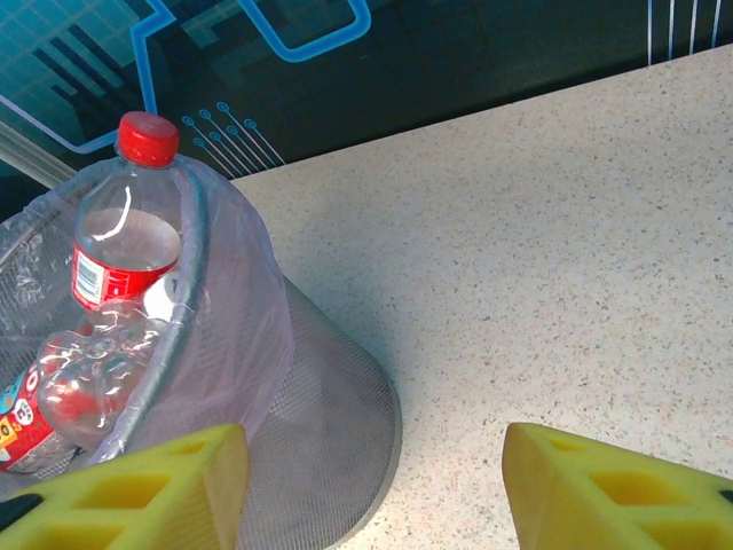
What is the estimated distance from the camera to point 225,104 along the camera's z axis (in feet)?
2.061

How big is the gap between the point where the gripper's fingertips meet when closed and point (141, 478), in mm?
44

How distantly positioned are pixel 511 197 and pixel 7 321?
1.519ft

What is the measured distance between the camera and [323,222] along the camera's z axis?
603 mm

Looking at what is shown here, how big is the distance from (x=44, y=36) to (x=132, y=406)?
2.072 ft

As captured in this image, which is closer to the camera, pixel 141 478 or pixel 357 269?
pixel 141 478

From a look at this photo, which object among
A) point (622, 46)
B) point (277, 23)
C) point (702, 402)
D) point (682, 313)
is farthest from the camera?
point (277, 23)

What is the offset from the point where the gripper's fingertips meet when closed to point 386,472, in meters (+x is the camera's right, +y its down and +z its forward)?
(0.014, 0.130, 0.289)

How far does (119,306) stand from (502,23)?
455 millimetres

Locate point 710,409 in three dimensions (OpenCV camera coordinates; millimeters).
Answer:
(241, 92, 312)

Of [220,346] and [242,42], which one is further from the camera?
[242,42]

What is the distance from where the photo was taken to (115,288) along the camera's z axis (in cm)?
25.8

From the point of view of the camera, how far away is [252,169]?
742 mm

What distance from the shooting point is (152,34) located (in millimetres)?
547

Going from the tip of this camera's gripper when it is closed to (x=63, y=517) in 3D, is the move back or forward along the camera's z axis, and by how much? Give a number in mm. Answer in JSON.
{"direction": "back", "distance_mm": 35}

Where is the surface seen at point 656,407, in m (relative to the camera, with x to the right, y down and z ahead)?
(0.214, 0.094, 0.328)

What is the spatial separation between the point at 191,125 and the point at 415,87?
1.142 ft

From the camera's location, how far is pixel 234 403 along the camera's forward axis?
215 millimetres

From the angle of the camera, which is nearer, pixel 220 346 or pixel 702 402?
pixel 220 346

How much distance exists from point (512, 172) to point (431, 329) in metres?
0.198

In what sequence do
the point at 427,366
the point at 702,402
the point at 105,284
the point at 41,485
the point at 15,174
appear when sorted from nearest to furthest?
the point at 41,485
the point at 105,284
the point at 702,402
the point at 427,366
the point at 15,174

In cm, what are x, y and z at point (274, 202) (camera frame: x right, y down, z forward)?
(-14.2, -11.7, 68.0)

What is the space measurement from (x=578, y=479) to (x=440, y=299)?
397 mm

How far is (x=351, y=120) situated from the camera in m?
0.618

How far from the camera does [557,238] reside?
430 millimetres

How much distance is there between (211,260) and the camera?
21.2cm

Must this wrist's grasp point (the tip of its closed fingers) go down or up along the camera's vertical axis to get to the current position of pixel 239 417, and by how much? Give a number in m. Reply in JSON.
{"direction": "down", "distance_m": 0.033}
